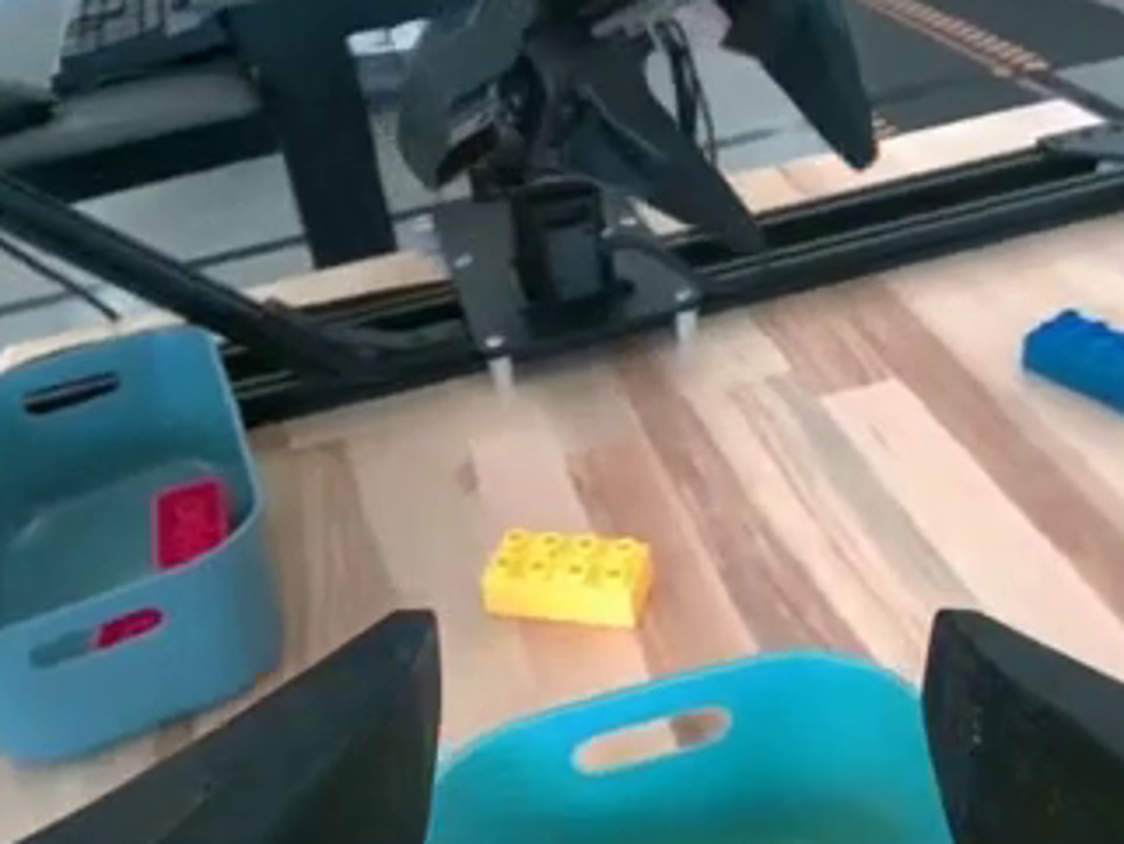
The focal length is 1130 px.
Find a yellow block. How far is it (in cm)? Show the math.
Location: (569, 579)
Opposite edges: (485, 570), (649, 585)
Size in pixels = sqrt((649 - 485)**2 + (585 - 570)**2) = 165 px
Actual size ~ 6.8 cm
Depth = focal length * actual size / size in pixels = 1130 * 6.8 / 165 = 46.6 cm
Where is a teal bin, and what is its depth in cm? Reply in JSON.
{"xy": [85, 642], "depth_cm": 40.7}
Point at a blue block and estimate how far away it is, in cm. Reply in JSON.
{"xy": [1097, 358], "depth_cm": 53.1}
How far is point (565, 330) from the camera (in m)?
0.614
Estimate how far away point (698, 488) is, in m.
0.526
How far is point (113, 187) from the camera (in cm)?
92.9
